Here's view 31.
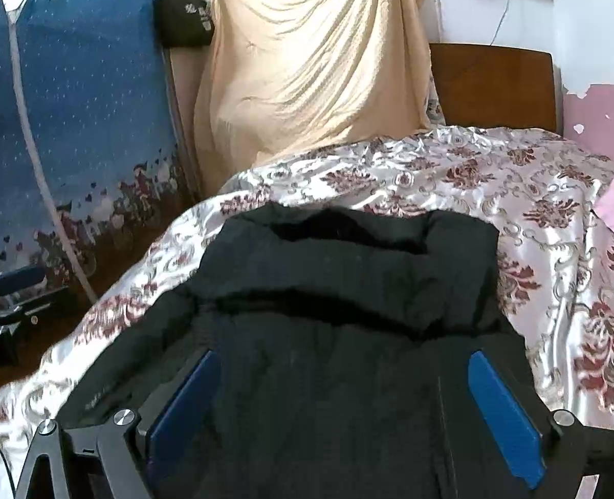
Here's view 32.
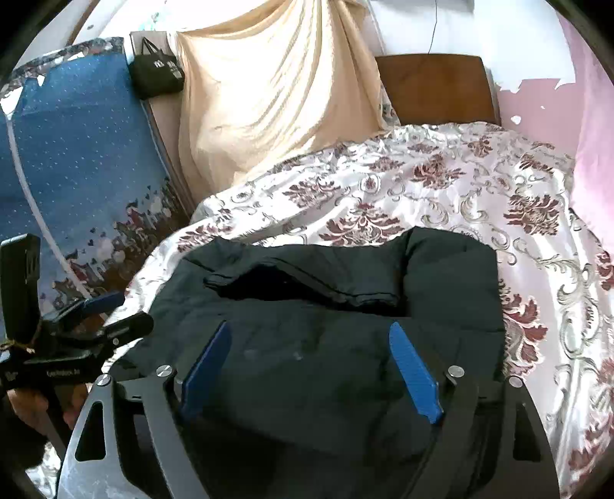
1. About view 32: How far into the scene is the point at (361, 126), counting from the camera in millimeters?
1125 mm
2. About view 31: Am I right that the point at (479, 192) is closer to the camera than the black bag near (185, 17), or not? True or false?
true
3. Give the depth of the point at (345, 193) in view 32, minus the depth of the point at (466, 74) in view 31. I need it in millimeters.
-765 mm
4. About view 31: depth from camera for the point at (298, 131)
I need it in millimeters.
1303 mm
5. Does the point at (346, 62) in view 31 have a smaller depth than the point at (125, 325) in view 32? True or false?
false
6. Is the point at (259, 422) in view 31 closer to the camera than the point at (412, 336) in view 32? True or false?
false
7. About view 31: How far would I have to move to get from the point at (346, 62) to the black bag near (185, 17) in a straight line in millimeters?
810 mm
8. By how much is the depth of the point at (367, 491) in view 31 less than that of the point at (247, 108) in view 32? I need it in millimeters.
833 mm
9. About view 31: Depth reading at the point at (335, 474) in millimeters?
191 mm
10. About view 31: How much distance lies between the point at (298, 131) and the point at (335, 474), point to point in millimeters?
1302 mm
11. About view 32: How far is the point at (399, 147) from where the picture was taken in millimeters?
887 mm
